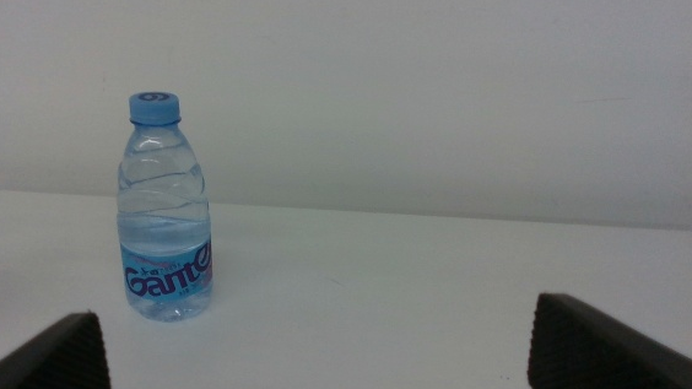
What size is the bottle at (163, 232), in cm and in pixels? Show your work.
Physical span ≈ 17.1 cm
Opposite edges: (159, 92), (167, 321)
Apparent span = √((167 - 159)² + (321 - 92)²) = 229 px
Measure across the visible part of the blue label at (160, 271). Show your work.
Physical span ≈ 6.4 cm
Opposite edges: (124, 273), (211, 270)
Apparent span = √((211 - 124)² + (273 - 270)²) = 87 px
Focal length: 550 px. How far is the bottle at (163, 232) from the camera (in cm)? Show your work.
Depth = focal length · physical span / apparent span = 550 · 17.1 / 229 = 41.1 cm
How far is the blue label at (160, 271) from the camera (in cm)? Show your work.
Depth = focal length · physical span / apparent span = 550 · 6.4 / 87 = 40.5 cm
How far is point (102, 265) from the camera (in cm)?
49.1
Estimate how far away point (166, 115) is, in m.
0.372
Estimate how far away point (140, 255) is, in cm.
40.1
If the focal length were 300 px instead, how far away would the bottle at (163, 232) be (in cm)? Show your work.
Depth = focal length · physical span / apparent span = 300 · 17.1 / 229 = 22.4 cm
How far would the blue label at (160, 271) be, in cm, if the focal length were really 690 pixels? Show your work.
Depth = focal length · physical span / apparent span = 690 · 6.4 / 87 = 50.8 cm
